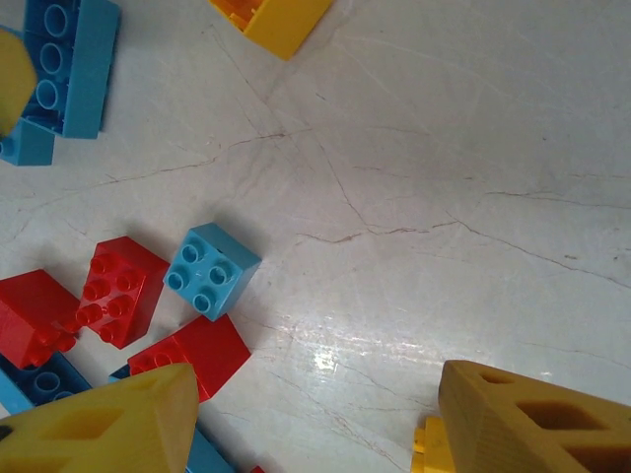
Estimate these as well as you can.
> Length of the red lego? Round it. Use a full sentence.
At its longest, the red lego measures roughly 2 inches.
> Please tell me the depth of the red lego as seen from the camera. Round it. Use a full sentence.
The red lego appears at a camera distance of 7 inches.
> Determine whether the red lego is wider than 2.5 inches. Reply YES or NO.
NO
